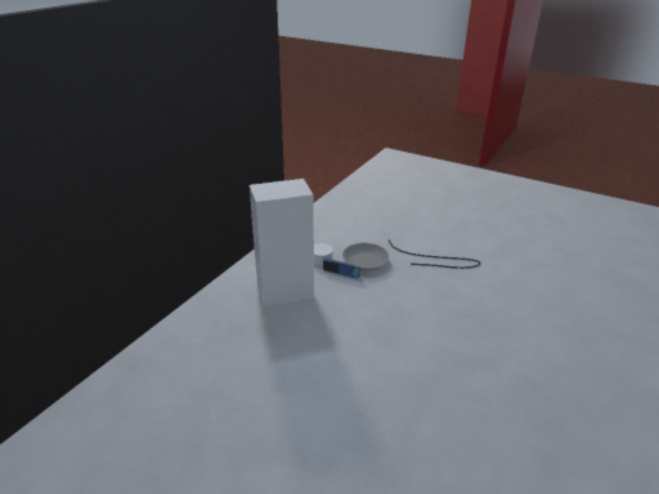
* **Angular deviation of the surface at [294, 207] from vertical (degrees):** 0
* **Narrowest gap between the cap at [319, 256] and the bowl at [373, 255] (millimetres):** 16
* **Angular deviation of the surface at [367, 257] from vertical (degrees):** 88
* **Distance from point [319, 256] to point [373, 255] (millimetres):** 102
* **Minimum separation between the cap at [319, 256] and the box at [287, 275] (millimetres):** 43
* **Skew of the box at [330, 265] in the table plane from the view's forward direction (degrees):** 67
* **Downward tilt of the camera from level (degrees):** 33
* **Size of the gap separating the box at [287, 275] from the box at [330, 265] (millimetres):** 38
